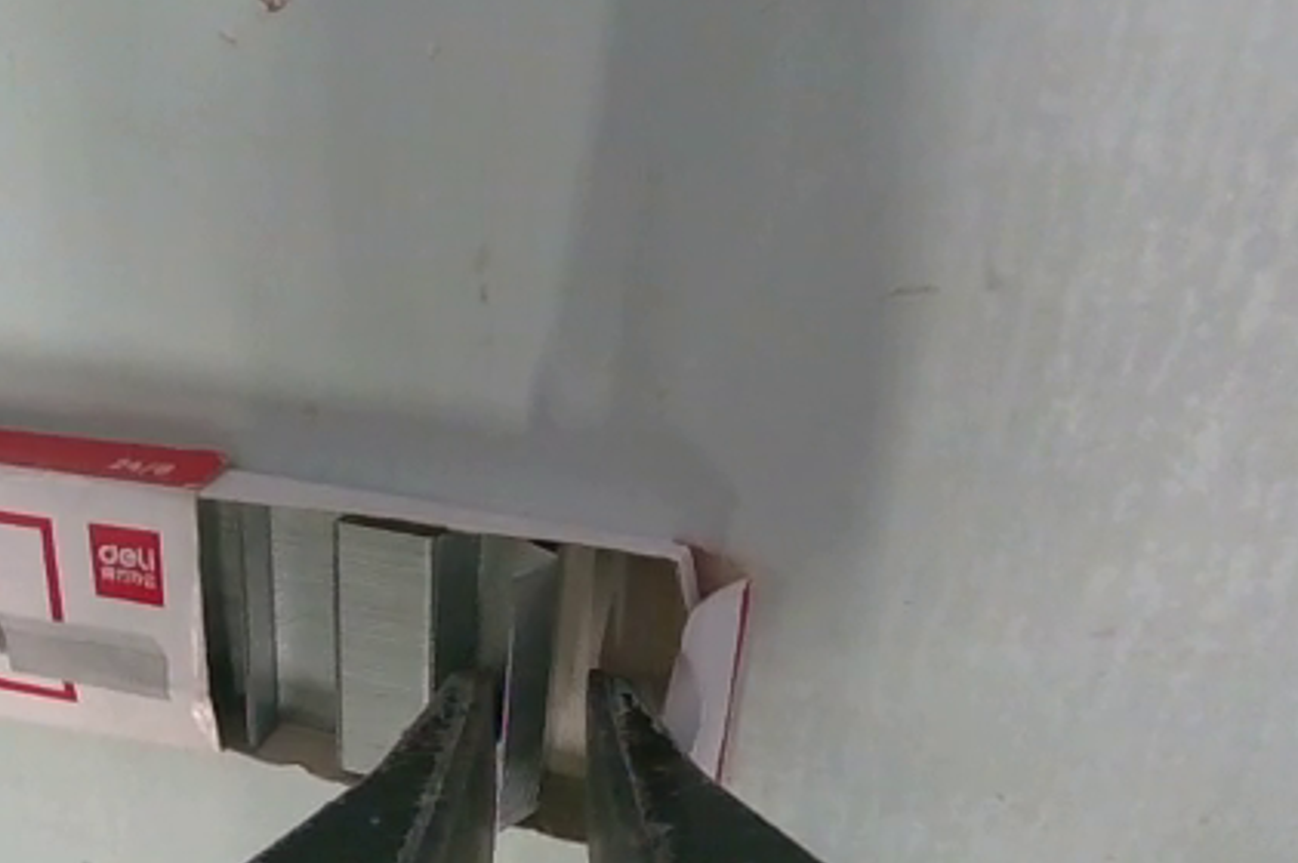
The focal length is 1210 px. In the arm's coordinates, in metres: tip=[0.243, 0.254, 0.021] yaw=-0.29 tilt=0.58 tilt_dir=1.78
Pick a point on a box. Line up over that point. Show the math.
Box: pixel (118, 587)
Where the gripper would land: (537, 701)
Offset right in the image ≈ -0.048 m
Offset up in the image ≈ 0.016 m
Image right, in the arm's axes = (cos(yaw), sin(yaw)) = (cos(-0.29), sin(-0.29)) = (0.958, -0.286)
Image up, in the arm's axes = (-sin(yaw), cos(yaw)) = (0.286, 0.958)
Move = offset right × image right + offset up × image up = -0.048 × (0.958, -0.286) + 0.016 × (0.286, 0.958) = (-0.041, 0.029) m
New position = tip + move = (0.243, 0.254) + (-0.041, 0.029) = (0.202, 0.283) m
Distance to move = √((-0.041)² + 0.029²) = 0.050 m
Already lined up (within 0.02 m)? 0.050 ≥ 0.02, so no
